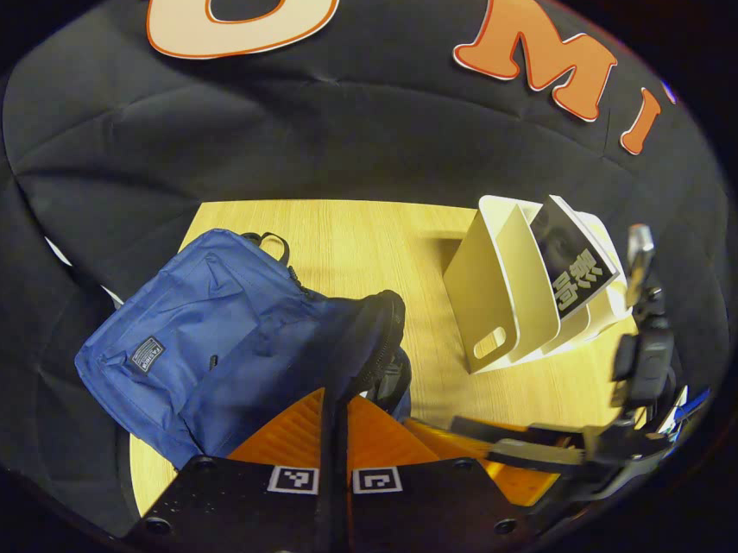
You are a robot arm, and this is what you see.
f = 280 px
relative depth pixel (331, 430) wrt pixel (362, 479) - 0.037 meters
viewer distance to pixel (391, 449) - 0.085 meters
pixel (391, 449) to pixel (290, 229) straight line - 0.505 meters
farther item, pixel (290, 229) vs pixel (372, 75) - pixel (290, 229)
